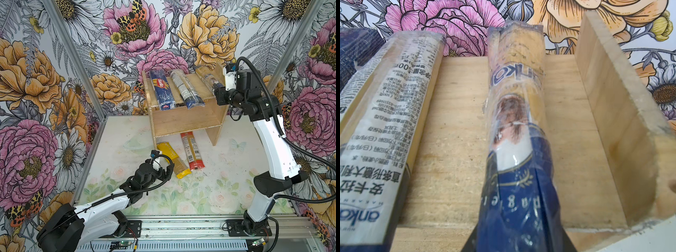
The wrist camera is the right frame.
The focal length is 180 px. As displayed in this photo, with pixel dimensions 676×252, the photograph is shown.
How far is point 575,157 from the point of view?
0.478 ft

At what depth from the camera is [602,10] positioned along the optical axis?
0.976ft

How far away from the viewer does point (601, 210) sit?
120mm

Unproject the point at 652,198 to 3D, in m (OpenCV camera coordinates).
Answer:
(0.080, 0.037, 0.092)

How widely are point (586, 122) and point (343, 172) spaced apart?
190 millimetres

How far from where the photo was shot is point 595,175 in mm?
135

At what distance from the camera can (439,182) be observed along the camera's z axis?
0.468ft

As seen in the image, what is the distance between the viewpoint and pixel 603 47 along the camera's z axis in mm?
149

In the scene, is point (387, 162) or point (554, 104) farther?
point (554, 104)

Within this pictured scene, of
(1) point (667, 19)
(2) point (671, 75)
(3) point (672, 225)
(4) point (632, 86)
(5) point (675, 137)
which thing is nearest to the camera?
(5) point (675, 137)

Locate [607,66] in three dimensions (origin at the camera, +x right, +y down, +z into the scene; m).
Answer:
(0.084, -0.046, 0.144)

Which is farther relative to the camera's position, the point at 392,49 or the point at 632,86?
the point at 392,49

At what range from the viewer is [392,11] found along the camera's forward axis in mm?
422

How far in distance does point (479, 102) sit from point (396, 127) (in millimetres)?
78

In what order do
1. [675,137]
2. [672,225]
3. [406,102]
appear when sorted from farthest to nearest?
[672,225] → [406,102] → [675,137]

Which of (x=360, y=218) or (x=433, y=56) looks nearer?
(x=360, y=218)

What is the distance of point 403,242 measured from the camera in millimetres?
315

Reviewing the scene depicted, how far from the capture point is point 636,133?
10.5 centimetres

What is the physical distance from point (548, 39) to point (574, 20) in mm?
57

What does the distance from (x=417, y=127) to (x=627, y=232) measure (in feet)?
0.60

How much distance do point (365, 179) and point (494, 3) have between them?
0.34 meters

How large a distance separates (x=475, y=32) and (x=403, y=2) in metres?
0.17

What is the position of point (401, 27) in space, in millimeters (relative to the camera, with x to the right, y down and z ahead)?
(-258, -225, 448)
